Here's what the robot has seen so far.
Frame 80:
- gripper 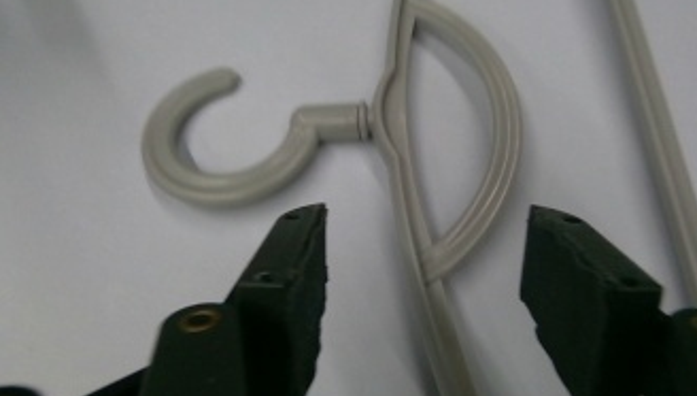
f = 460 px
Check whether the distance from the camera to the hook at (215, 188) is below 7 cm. No.
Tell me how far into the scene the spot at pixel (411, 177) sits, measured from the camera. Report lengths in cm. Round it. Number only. 16
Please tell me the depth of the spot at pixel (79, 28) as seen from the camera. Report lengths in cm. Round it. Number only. 22
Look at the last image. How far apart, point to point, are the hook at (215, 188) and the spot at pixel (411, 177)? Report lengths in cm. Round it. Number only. 7
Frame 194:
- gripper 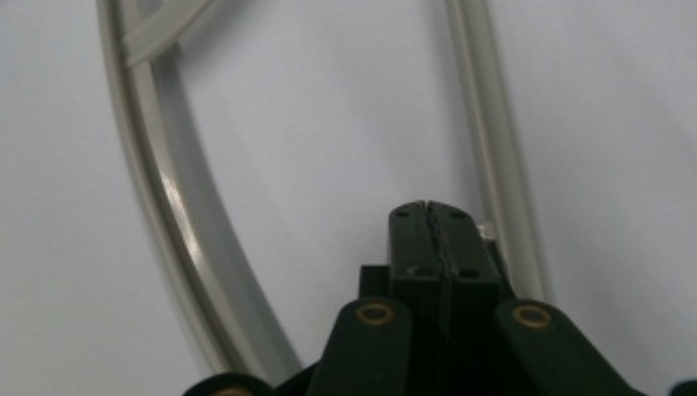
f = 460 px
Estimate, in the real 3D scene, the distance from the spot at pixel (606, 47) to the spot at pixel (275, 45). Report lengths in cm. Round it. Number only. 10
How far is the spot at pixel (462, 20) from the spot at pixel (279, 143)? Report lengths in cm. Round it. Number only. 7
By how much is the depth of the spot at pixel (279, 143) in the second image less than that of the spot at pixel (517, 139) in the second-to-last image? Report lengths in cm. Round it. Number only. 2
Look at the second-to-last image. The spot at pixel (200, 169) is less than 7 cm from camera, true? No.
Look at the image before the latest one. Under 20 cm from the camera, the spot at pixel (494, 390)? Yes.
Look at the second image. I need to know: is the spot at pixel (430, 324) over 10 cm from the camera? No.
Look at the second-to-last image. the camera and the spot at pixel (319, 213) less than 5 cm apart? No.
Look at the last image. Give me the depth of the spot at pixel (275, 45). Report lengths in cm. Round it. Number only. 15
